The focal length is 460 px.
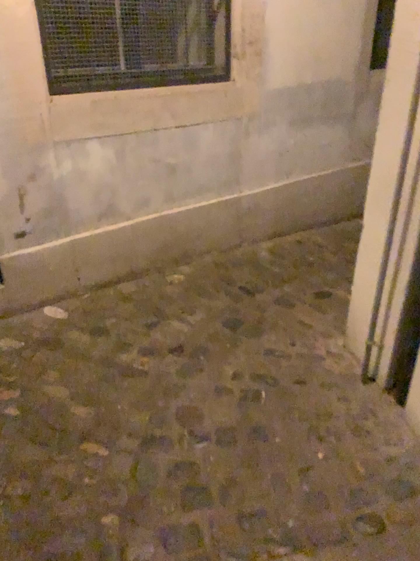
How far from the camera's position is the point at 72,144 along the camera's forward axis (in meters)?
2.05

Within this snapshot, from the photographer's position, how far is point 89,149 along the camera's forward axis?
2104mm

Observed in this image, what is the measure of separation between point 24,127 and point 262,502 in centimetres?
166

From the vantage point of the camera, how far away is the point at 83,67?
204 cm

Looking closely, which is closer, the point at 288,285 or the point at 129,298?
the point at 129,298

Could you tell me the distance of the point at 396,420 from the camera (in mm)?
1586

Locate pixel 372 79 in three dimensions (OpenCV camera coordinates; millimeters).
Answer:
(1152, -1381, 3242)

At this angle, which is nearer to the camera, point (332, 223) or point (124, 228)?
point (124, 228)

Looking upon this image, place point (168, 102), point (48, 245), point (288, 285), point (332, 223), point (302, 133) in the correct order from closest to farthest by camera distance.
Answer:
point (48, 245), point (168, 102), point (288, 285), point (302, 133), point (332, 223)

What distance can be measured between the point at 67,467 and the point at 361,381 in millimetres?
1087

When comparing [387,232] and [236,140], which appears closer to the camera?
[387,232]

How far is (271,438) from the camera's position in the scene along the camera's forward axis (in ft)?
5.06

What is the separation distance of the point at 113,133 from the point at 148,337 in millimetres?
966

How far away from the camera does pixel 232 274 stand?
8.55 feet

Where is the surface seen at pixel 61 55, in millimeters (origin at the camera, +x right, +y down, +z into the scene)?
(-633, -938, 1960)

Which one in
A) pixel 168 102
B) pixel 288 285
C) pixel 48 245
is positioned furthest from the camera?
pixel 288 285

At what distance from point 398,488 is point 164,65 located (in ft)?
6.86

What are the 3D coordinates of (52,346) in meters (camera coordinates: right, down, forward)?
(-0.67, 0.31, 1.97)

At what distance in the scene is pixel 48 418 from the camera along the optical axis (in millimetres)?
1629

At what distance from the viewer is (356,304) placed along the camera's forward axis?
1.78 metres

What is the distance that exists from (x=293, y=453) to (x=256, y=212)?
1.76 metres

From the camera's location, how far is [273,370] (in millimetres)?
1851

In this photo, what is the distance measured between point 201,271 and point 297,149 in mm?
1091
